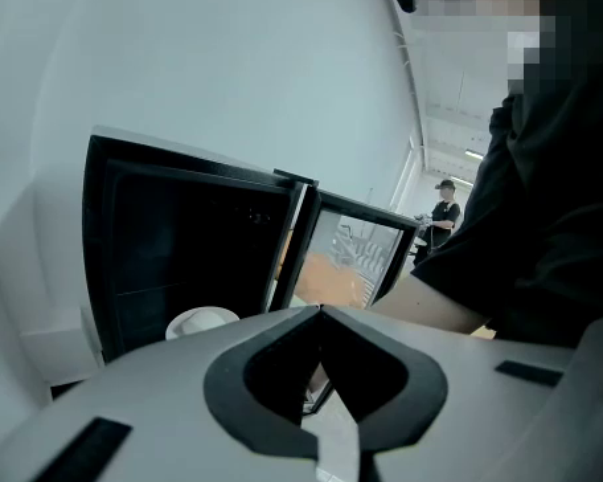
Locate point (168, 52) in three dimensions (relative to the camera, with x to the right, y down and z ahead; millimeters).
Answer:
(-480, -617, 429)

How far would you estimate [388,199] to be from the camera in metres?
3.412

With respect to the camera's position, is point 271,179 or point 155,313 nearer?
point 271,179

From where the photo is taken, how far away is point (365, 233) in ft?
1.763

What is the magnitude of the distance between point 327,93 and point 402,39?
63.02 inches

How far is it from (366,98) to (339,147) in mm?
605

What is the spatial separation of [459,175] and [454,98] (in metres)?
2.344

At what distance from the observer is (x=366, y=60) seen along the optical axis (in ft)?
3.997

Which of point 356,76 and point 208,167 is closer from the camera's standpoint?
point 208,167

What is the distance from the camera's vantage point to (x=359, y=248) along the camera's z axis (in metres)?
0.561

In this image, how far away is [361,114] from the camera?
5.041 ft

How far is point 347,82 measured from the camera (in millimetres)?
1186

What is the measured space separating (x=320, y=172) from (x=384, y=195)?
6.805 feet

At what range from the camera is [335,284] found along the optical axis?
1.995ft

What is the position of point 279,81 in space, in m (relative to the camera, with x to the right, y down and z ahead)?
(-0.125, -0.803, 0.815)

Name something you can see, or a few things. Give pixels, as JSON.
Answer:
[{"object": "plate", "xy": [202, 323]}]

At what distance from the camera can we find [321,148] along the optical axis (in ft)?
4.417
